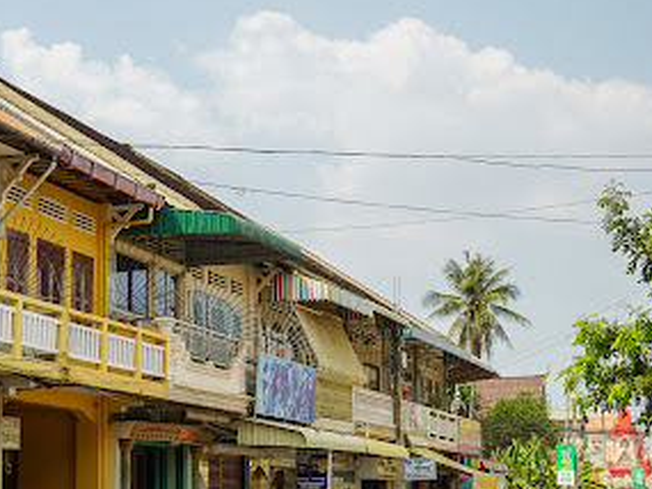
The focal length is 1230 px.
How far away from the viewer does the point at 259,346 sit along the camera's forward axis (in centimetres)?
3149

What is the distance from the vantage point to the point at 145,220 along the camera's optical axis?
2407cm

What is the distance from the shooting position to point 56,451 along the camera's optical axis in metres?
23.7

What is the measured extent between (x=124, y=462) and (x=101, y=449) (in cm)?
98

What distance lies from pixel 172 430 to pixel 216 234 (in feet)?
13.8

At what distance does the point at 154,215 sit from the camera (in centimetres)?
2441

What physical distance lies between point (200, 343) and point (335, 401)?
650cm

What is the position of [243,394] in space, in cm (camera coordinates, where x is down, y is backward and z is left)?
(319, -2600, 175)

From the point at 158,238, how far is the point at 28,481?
5717mm

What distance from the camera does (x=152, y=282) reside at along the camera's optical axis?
84.4 ft

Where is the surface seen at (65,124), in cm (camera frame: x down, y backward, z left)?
(-291, -2958, 632)

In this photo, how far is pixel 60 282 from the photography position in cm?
2213

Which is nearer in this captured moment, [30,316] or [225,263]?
[30,316]

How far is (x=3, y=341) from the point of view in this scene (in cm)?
1799

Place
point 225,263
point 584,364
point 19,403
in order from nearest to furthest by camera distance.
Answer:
point 584,364, point 19,403, point 225,263

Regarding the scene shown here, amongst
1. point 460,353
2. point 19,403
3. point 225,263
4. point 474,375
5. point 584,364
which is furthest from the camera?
point 474,375

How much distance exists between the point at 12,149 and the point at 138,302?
20.2 feet

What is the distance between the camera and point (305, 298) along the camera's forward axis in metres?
29.0

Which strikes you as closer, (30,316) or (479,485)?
(30,316)

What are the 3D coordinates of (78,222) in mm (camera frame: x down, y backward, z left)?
(-411, -23016, 4666)

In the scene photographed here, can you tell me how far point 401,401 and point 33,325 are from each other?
68.7 ft

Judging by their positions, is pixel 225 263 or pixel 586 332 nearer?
pixel 586 332

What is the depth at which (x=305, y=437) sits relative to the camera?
1054 inches
